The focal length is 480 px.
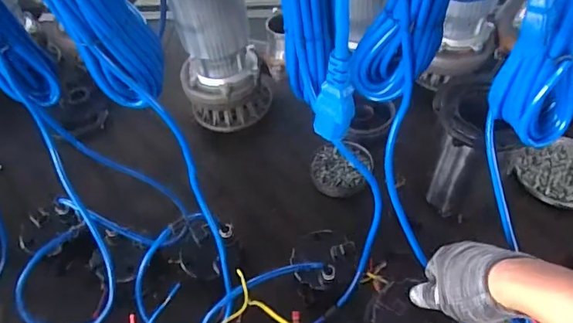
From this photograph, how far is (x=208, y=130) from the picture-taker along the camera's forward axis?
925mm

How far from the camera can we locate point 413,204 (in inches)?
30.76

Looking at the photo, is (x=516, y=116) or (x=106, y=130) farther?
(x=106, y=130)

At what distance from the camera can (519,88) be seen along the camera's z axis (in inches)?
15.87

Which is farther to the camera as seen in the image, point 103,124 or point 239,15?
point 103,124

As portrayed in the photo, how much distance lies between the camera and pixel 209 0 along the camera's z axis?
71.8 cm

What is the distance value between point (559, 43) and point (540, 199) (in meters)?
0.484

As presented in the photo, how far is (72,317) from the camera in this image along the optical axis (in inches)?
28.99

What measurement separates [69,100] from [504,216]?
2.714 feet

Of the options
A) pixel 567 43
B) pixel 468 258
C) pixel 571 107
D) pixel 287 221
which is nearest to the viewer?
pixel 567 43

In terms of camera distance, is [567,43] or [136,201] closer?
[567,43]

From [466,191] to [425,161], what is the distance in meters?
0.105

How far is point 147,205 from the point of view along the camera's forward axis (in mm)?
832

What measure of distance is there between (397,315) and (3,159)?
0.797 metres

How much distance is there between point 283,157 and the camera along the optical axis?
86.0 cm

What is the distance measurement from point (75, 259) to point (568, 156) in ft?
2.724

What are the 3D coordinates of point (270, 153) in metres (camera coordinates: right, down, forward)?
(-0.029, -0.015, 0.872)

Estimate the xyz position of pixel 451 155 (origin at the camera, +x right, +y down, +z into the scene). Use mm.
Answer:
(244, -9, 706)

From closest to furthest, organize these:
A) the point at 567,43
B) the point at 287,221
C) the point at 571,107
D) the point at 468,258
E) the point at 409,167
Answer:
the point at 567,43, the point at 571,107, the point at 468,258, the point at 287,221, the point at 409,167

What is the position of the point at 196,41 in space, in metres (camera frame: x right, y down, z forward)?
(-0.148, -0.198, 0.785)

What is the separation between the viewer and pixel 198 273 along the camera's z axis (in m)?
0.664

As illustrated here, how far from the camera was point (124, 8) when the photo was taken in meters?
0.428

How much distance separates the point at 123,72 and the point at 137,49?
0.025 metres
